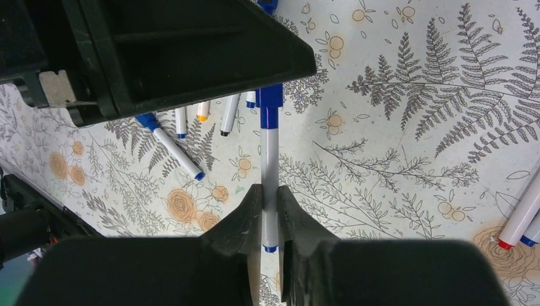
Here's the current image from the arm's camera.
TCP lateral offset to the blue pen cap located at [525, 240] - Right 0.172 metres
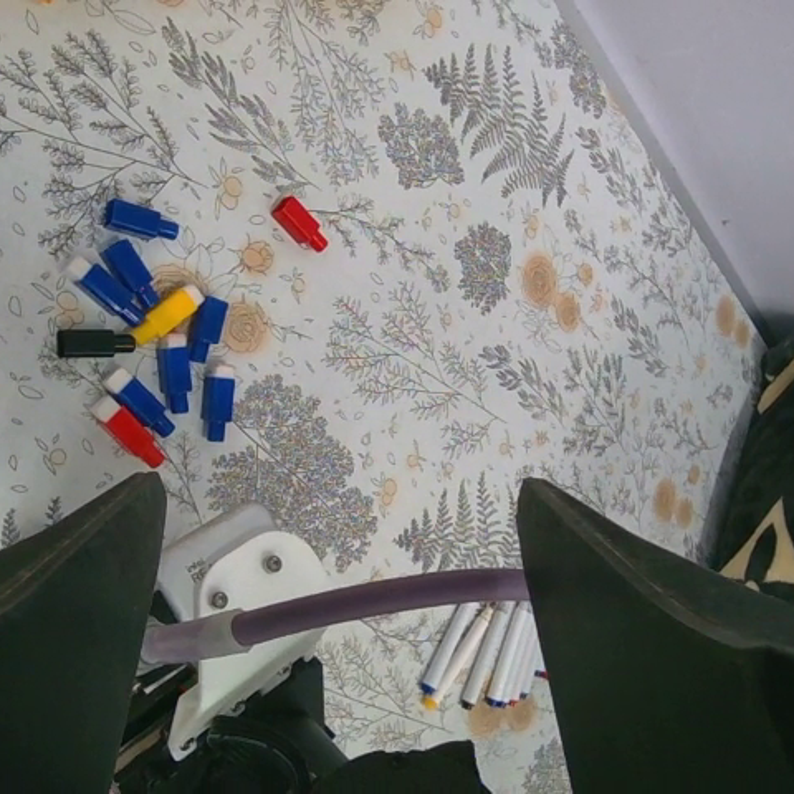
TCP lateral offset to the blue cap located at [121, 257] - Left 0.108 metres
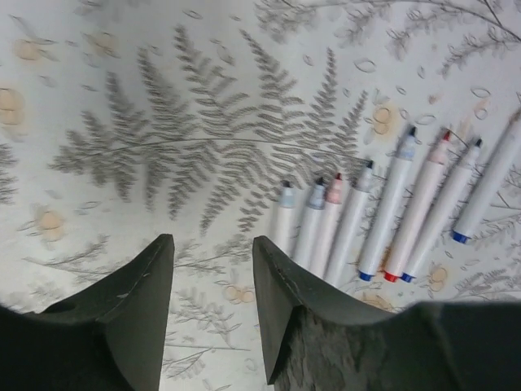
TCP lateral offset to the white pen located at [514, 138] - Right 0.161 metres
